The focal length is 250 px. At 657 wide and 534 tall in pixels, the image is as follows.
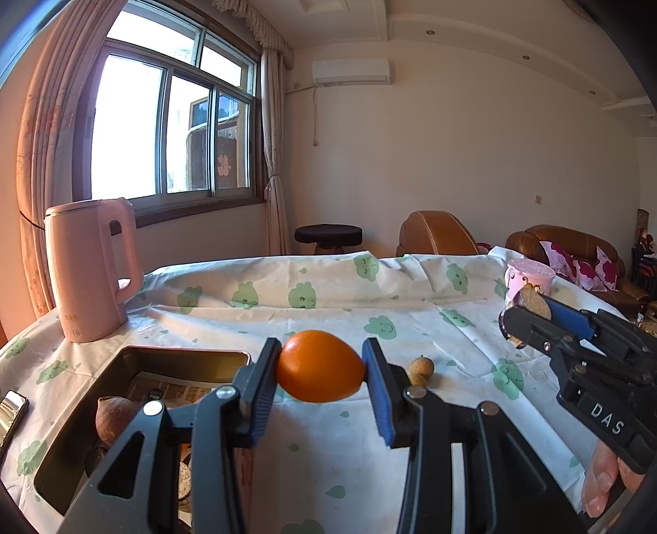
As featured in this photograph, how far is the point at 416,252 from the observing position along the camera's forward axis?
1.578 meters

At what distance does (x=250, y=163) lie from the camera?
207.4cm

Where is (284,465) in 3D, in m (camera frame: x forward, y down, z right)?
(0.147, 0.136, -0.027)

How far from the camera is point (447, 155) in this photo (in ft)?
6.641

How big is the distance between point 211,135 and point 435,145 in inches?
79.59

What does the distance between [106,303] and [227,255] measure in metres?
1.591

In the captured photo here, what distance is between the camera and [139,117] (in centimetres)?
89.7

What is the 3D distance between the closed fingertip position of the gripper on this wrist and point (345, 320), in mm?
232

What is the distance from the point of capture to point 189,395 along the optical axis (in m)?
0.205

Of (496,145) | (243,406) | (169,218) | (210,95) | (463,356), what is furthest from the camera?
(496,145)

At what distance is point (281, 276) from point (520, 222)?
2.781m

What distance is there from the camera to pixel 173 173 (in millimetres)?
1299

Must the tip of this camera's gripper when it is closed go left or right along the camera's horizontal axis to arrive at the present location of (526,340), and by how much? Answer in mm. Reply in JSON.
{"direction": "right", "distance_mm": 118}

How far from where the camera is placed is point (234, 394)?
0.248ft

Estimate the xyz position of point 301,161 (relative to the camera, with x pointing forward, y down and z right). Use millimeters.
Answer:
(2392, -1244, -211)

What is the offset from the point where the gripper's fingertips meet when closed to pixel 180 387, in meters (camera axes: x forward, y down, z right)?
(0.082, 0.074, -0.144)

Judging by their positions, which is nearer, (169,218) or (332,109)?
(169,218)

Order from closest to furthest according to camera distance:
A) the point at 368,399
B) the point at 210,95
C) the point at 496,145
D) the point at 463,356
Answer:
the point at 368,399, the point at 463,356, the point at 210,95, the point at 496,145

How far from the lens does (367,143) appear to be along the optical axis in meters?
2.183

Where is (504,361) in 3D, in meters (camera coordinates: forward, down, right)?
(0.233, 0.096, 0.220)

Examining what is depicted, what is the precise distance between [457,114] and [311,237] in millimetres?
1966

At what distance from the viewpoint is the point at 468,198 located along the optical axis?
211.0 cm

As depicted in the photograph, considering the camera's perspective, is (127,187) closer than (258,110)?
Yes

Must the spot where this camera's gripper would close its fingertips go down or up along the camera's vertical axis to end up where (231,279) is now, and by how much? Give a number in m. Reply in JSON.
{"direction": "up", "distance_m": 0.037}

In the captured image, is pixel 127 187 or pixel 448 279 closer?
pixel 448 279

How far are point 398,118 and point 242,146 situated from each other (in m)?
1.536

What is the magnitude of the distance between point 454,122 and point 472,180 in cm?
63.0
